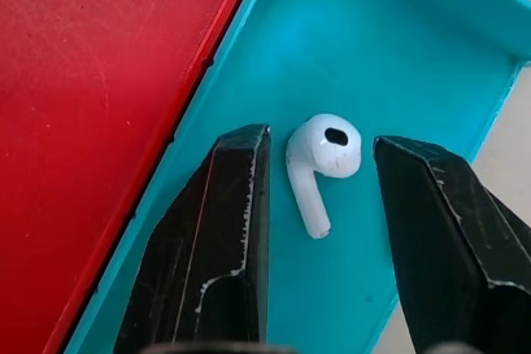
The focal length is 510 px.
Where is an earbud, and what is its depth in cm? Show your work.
Pixel: (326, 147)
Edge pixels: (298, 208), (340, 118)
Size in pixels = √((340 − 298)² + (208 − 118)²) = 99 px
Physical size ≈ 2.4 cm
Distance = focal length × physical size / size in pixels = 510 × 2.4 / 99 = 12.4 cm
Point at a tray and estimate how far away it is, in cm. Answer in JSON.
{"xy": [369, 25], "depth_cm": 12.9}
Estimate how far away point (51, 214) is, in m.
0.118
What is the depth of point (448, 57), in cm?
13.3
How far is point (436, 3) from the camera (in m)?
0.126
